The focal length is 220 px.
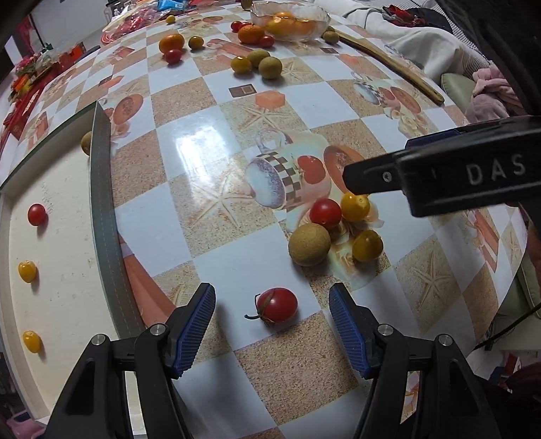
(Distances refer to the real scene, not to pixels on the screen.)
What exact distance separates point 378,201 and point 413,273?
66 millimetres

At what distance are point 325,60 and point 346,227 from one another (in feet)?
0.784

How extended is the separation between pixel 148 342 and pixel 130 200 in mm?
126

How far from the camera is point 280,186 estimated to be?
0.159 m

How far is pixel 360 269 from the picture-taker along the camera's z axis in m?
0.141

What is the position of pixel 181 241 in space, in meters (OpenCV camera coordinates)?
(-0.061, 0.015, 0.141)

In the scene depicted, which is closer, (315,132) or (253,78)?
(315,132)

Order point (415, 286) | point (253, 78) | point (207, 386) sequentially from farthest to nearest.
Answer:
point (253, 78) → point (415, 286) → point (207, 386)

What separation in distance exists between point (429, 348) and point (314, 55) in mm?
332

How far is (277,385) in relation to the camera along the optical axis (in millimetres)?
111

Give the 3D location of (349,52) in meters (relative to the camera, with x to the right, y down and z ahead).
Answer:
(0.124, -0.270, 0.255)

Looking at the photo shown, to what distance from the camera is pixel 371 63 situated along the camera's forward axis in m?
0.248

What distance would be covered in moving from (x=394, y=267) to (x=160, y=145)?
0.219m

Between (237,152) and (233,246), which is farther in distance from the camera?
(237,152)

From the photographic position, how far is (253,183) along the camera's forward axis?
0.522ft

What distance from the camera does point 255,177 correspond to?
0.527ft

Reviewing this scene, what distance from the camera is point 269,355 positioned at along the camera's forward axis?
0.119 m

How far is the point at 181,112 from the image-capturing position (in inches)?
7.19

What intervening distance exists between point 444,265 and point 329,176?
0.432 feet

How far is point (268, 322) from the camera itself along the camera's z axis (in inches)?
4.98

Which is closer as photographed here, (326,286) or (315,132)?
(326,286)

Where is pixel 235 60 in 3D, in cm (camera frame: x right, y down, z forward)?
(-3.9, -17.8, 19.3)

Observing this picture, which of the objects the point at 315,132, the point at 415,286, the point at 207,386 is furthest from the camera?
the point at 315,132
